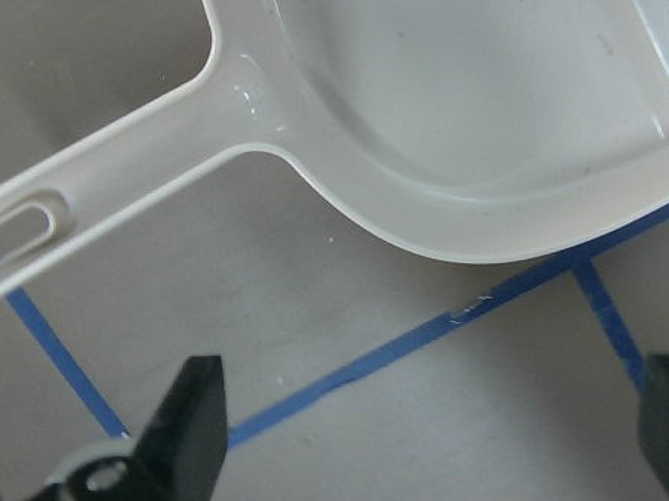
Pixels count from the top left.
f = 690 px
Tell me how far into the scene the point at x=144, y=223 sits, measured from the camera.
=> Approx. 32.9 centimeters.
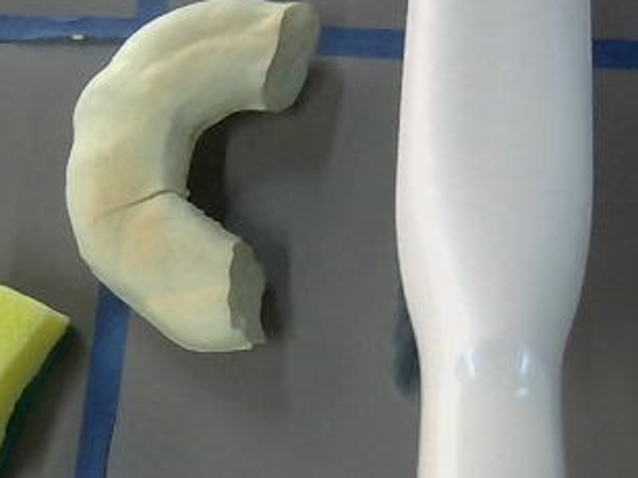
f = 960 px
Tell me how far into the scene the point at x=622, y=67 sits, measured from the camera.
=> Approx. 29.6 centimeters.
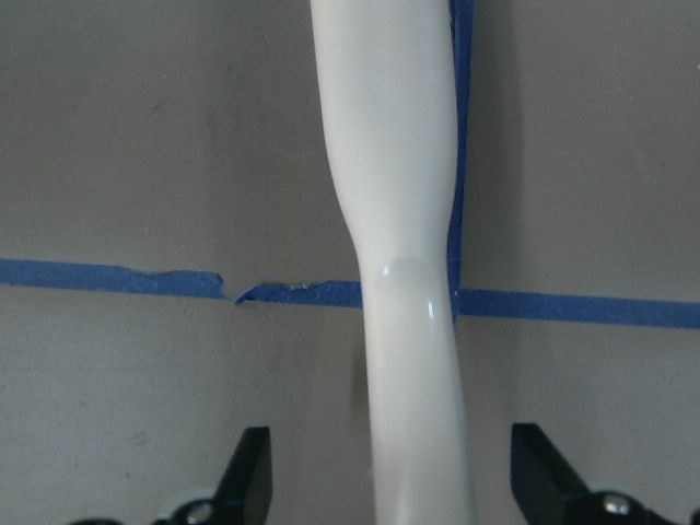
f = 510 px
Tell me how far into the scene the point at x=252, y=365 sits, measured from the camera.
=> Approx. 18.8 centimeters.
